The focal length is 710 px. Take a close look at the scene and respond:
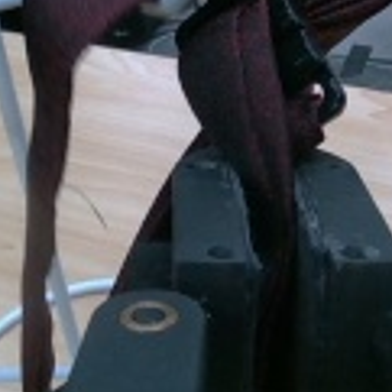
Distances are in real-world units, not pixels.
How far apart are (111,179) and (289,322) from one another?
1.003 feet

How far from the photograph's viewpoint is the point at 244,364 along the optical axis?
7.9 cm

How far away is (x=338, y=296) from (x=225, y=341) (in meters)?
0.013

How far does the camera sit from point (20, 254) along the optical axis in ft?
1.162

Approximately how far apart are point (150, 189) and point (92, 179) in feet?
0.113

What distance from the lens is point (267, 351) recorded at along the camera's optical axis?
9.2 centimetres

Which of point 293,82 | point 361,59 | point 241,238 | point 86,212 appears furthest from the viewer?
point 361,59

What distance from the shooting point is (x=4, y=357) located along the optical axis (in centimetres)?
30.9

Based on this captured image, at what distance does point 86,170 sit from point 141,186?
0.036 meters

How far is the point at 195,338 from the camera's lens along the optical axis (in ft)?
0.221

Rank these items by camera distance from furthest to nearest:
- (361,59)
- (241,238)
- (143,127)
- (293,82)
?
(361,59) → (143,127) → (293,82) → (241,238)

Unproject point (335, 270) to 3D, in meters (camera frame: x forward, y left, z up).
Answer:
(0.076, -0.015, -0.008)

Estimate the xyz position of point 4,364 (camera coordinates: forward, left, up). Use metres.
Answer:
(0.308, 0.082, -0.073)

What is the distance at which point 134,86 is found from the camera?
17.84 inches

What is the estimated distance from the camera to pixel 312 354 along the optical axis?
7.9 centimetres

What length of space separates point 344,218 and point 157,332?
0.029m

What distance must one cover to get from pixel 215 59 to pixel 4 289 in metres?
0.263

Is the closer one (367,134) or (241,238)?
(241,238)

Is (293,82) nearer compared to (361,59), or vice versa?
(293,82)

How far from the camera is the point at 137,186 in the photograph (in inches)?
15.09

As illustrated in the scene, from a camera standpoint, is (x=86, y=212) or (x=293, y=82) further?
(x=86, y=212)

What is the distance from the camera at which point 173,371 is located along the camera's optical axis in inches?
2.48

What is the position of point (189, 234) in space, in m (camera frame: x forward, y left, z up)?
(0.082, 0.001, -0.004)
